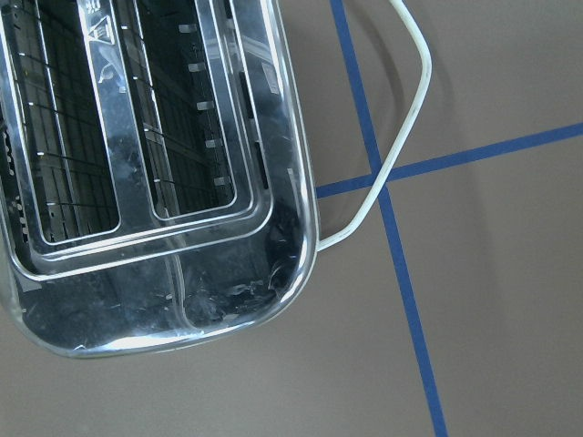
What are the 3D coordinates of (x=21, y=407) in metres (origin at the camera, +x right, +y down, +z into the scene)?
(-0.244, 0.169, 0.379)

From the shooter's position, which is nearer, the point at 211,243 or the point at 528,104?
the point at 211,243

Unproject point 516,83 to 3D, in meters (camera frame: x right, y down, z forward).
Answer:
(0.185, -0.113, 0.348)

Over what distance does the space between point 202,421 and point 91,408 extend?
0.101 meters

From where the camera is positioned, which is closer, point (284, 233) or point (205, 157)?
point (284, 233)

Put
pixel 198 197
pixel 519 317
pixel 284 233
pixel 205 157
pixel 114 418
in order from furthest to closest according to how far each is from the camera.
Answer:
pixel 114 418
pixel 519 317
pixel 205 157
pixel 198 197
pixel 284 233

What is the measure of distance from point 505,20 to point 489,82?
5.3cm

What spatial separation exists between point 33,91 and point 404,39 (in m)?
0.282

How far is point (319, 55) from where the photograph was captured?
14.28 inches

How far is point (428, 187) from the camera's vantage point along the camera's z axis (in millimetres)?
354

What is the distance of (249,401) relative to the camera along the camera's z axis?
0.365 meters

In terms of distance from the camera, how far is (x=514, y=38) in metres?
0.348

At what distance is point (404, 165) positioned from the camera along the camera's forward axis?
35.6 centimetres

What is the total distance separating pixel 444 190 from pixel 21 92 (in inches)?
11.81

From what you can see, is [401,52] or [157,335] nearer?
[157,335]

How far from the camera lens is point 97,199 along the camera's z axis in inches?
9.61

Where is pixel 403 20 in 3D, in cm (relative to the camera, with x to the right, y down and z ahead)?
(9.0, -16.1, 34.0)

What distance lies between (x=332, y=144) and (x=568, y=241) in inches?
8.21

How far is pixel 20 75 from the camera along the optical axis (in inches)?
8.06

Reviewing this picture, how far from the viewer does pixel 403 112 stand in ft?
1.169

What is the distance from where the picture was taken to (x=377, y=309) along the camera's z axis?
0.357 m

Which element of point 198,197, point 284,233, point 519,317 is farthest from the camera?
point 519,317

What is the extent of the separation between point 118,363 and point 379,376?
0.228 m
